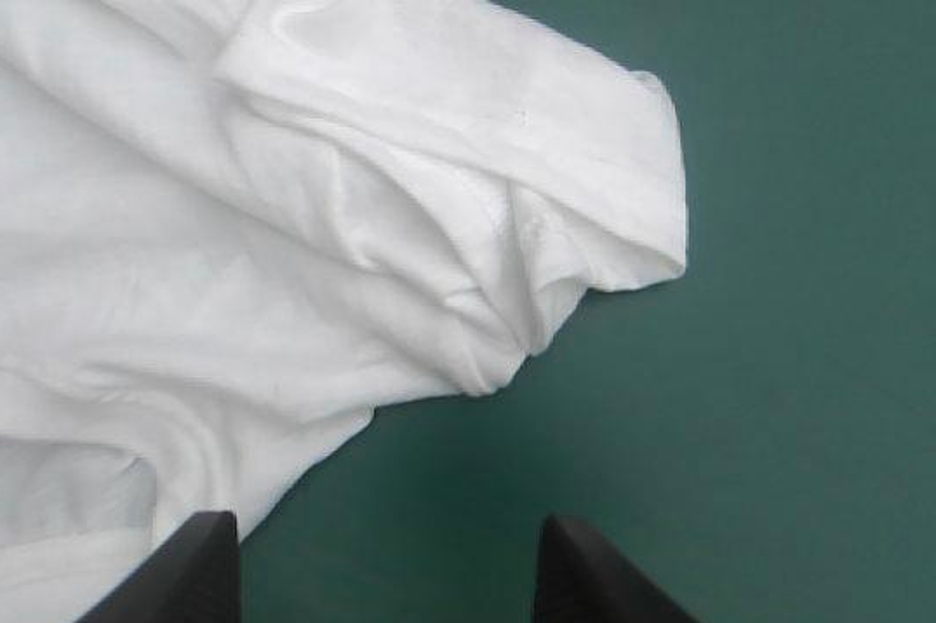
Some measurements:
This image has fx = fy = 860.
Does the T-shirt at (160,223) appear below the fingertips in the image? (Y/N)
N.

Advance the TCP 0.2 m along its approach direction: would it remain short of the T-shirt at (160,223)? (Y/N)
N.

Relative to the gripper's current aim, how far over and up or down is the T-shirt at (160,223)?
0.068 m left; 0.016 m up.

